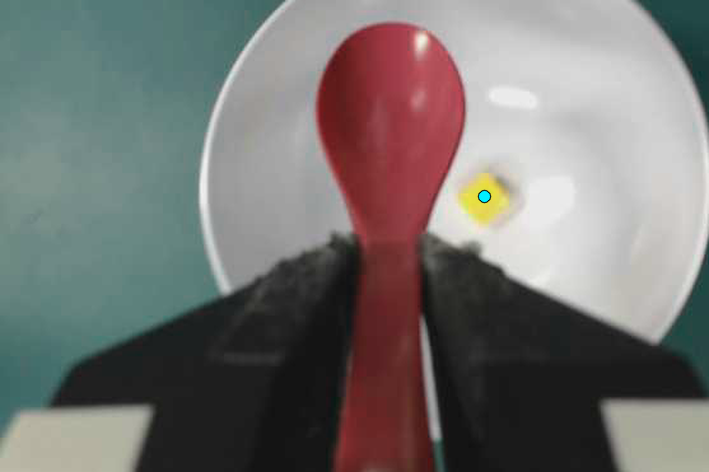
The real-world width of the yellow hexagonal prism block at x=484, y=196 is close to 18 mm.
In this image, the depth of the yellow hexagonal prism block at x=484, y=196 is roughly 294 mm.
